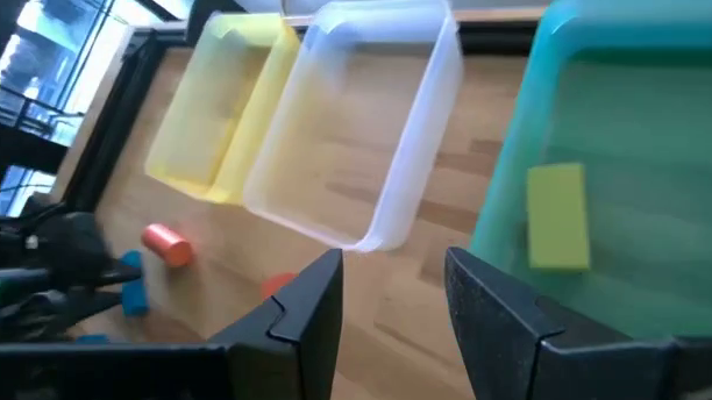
Prompt: Estimate how far from the lens the spot at pixel (304, 112) is.
Response: around 349 millimeters

Prompt: Estimate how far from the lens the spot at pixel (196, 281) is.
Response: around 410 millimeters

Prompt: Estimate how far from the lens the spot at pixel (182, 86) is.
Response: around 414 millimeters

Prompt: Estimate how far from the lens the spot at pixel (115, 312) is.
Response: around 471 millimeters

Prompt: Estimate how far from the lens the spot at pixel (173, 76) is.
Response: around 565 millimeters

Prompt: Estimate how far from the lens the spot at pixel (474, 177) is.
Response: around 282 millimeters

